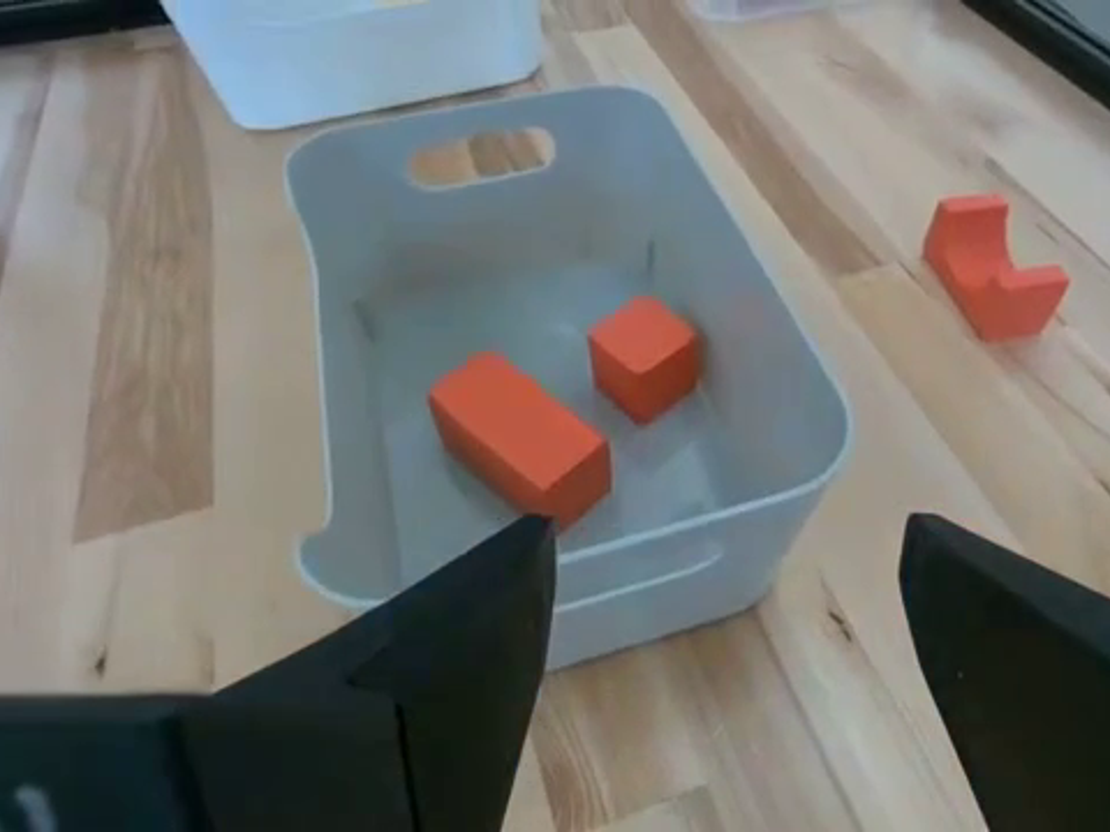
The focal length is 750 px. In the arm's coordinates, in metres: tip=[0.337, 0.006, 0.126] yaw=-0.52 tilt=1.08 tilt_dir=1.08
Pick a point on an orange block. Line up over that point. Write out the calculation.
Orange block: at (509, 431)
Where the gripper would land: (718, 795)
Error right in the image ≈ -0.064 m
Error up in the image ≈ 0.100 m
Image right, in the arm's axes = (cos(yaw), sin(yaw)) = (cos(-0.52), sin(-0.52)) = (0.868, -0.497)
Image up, in the arm's axes = (-sin(yaw), cos(yaw)) = (0.497, 0.868)
Move = error right × image right + error up × image up = -0.064 × (0.868, -0.497) + 0.100 × (0.497, 0.868) = (-0.006, 0.119) m
Goal = tip + move = (0.337, 0.006) + (-0.006, 0.119) = (0.331, 0.125) m
Distance to move = √((-0.006)² + 0.119²) = 0.119 m
Lined up already (within 0.02 m)? 0.119 ≥ 0.02, so no
